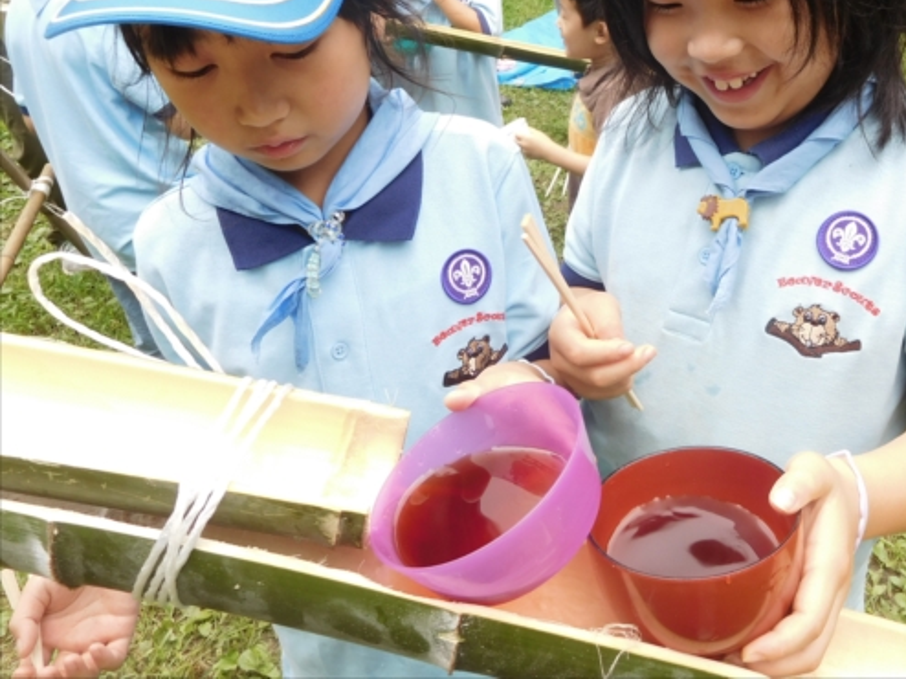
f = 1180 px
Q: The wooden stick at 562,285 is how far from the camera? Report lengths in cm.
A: 69.5 centimeters
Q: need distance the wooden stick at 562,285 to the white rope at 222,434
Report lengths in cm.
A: 20.8 centimeters
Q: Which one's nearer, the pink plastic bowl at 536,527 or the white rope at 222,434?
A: The pink plastic bowl
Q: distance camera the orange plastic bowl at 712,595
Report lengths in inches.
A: 22.5 inches
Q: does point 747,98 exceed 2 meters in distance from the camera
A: No
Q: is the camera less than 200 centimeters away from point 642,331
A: Yes
